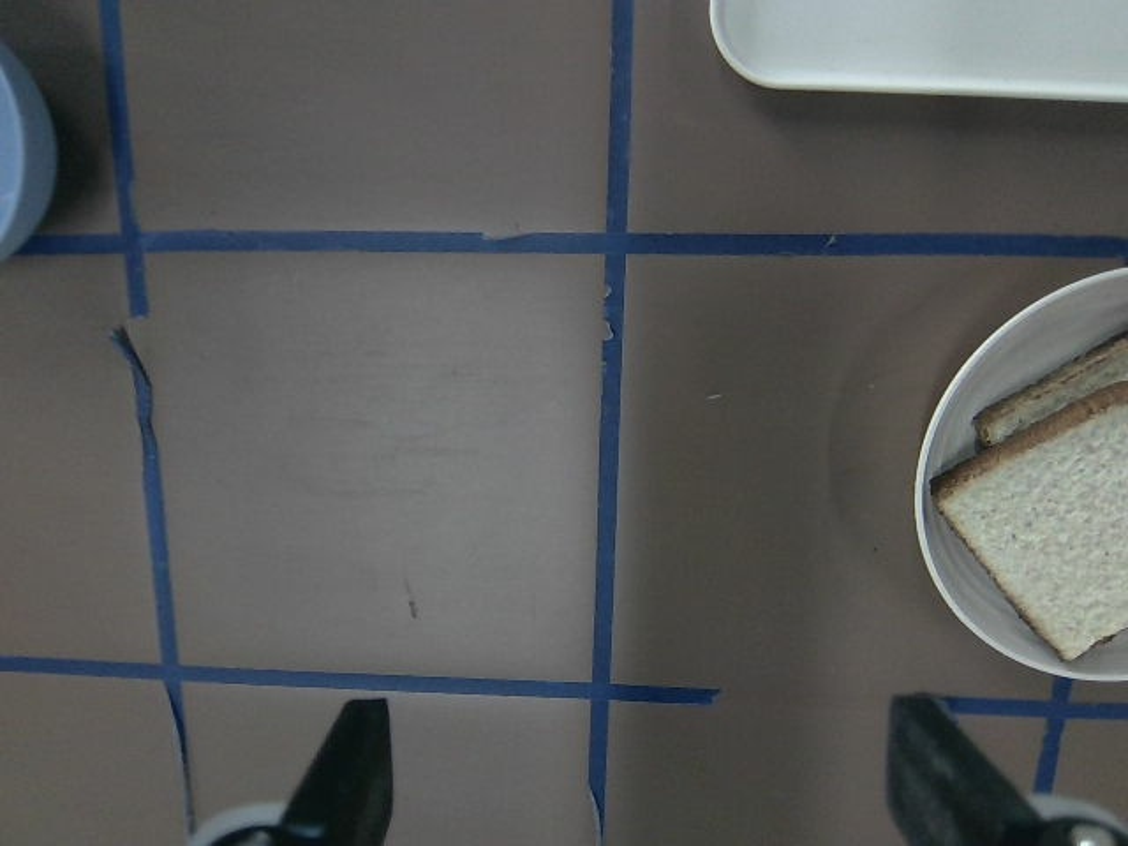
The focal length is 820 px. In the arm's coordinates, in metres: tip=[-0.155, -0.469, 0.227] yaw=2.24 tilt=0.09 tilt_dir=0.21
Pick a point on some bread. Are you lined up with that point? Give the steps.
Bread: at (1035, 506)
Spot straight below the gripper: (618, 451)
Gap right in the picture ≈ 0.185 m
Gap up in the picture ≈ -0.023 m
Picture right, in the arm's axes = (cos(yaw), sin(yaw)) = (cos(2.24), sin(2.24)) = (-0.620, 0.784)
Picture up, in the arm's axes = (-sin(yaw), cos(yaw)) = (-0.784, -0.620)
Move = gap right × picture right + gap up × picture up = 0.185 × (-0.620, 0.784) + (-0.023) × (-0.784, -0.620) = (-0.097, 0.159) m
New position = tip + move = (-0.155, -0.469) + (-0.097, 0.159) = (-0.252, -0.310) m
Length of the move = √((-0.097)² + 0.159²) = 0.186 m
Lined up (within 0.02 m)? 0.186 ≥ 0.02, so no
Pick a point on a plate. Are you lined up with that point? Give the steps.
Plate: at (1079, 316)
Spot straight below the gripper: (618, 451)
Gap right in the picture ≈ 0.204 m
Gap up in the picture ≈ 0.061 m
Picture right, in the arm's axes = (cos(yaw), sin(yaw)) = (cos(2.24), sin(2.24)) = (-0.620, 0.784)
Picture up, in the arm's axes = (-sin(yaw), cos(yaw)) = (-0.784, -0.620)
Move = gap right × picture right + gap up × picture up = 0.204 × (-0.620, 0.784) + 0.061 × (-0.784, -0.620) = (-0.174, 0.122) m
New position = tip + move = (-0.155, -0.469) + (-0.174, 0.122) = (-0.329, -0.347) m
Length of the move = √((-0.174)² + 0.122²) = 0.213 m
Lined up (within 0.02 m)? 0.213 ≥ 0.02, so no
